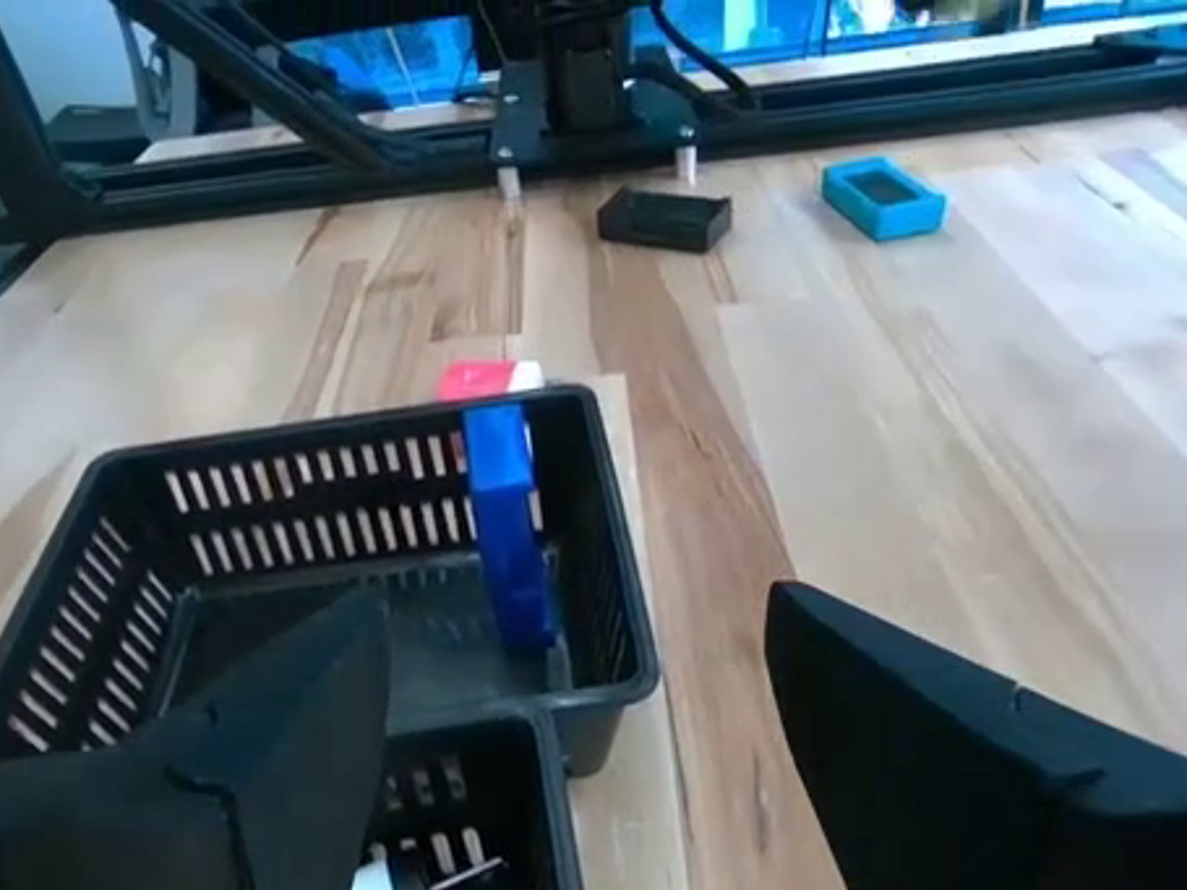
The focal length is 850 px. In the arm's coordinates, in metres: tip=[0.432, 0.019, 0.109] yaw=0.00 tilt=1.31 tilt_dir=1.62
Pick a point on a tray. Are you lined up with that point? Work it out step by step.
Tray: pixel (186, 565)
Spot straight below the gripper: below the image
Error right in the image ≈ -0.132 m
Error up in the image ≈ 0.124 m
Image right, in the arm's axes = (cos(yaw), sin(yaw)) = (cos(0.00), sin(0.00)) = (1.000, 0.000)
Image up, in the arm's axes = (-sin(yaw), cos(yaw)) = (0.000, 1.000)
Move = error right * image right + error up * image up = -0.132 * (1.000, 0.000) + 0.124 * (0.000, 1.000) = (-0.132, 0.124) m
Target = tip + move = (0.432, 0.019) + (-0.132, 0.124) = (0.300, 0.143) m
Length of the move = sqrt((-0.132)^2 + 0.124^2) = 0.181 m
Lined up (within 0.02 m)? 0.181 >= 0.02, so no
